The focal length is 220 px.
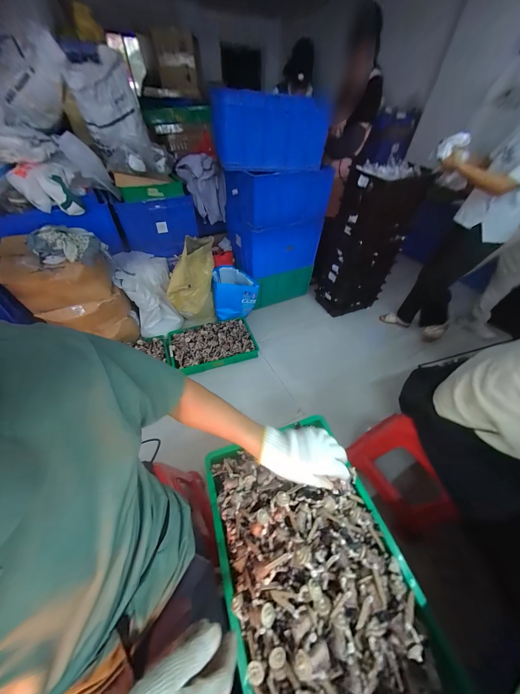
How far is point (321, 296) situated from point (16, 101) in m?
2.033

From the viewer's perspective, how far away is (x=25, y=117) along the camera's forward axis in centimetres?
118.3

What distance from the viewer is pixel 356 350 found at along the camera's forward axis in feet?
5.826

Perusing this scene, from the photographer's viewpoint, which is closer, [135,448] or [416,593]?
[135,448]

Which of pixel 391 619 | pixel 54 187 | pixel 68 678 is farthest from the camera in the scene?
pixel 54 187

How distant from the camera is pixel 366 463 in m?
0.911

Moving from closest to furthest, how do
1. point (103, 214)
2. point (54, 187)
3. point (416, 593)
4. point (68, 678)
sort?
point (68, 678) < point (416, 593) < point (54, 187) < point (103, 214)

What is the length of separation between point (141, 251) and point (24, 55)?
2.888 feet

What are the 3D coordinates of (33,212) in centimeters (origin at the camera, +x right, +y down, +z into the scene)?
(-109.0, -64.6, 108.2)

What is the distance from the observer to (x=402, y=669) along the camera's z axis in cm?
36.6

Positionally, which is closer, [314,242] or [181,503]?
[181,503]

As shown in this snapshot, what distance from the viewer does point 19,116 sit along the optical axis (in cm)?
117.1

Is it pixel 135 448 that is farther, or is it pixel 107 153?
pixel 107 153

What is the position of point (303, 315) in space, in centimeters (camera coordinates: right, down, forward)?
(35.7, -25.7, 186.0)

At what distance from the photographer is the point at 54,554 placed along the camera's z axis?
0.194 metres

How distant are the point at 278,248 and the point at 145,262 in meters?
0.867

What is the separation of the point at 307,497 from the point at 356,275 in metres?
1.506

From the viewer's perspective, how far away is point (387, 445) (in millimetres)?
825

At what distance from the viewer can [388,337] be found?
5.771 feet

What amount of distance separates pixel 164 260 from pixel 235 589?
1626mm

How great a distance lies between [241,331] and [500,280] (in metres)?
1.797

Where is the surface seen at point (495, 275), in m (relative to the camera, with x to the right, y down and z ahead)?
(1.602, -0.485, 1.528)

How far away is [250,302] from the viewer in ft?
5.330
